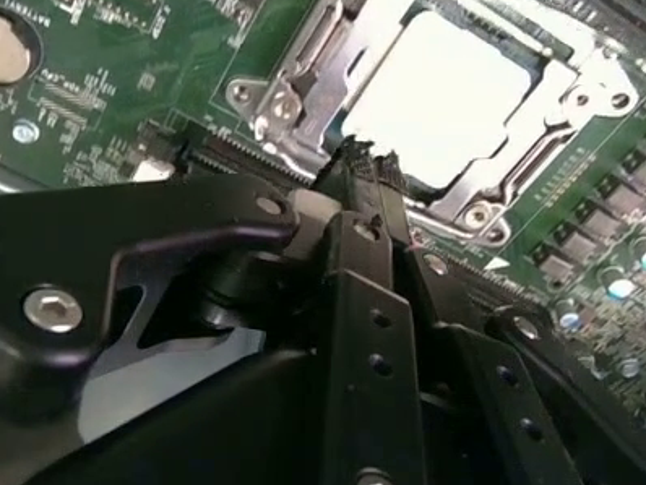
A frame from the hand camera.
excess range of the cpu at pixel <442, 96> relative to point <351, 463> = 112mm
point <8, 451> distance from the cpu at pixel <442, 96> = 143mm
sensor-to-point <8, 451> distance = 66mm
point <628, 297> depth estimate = 227mm
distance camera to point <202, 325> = 107mm
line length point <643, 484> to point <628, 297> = 150mm
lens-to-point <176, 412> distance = 71mm
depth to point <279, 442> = 73mm
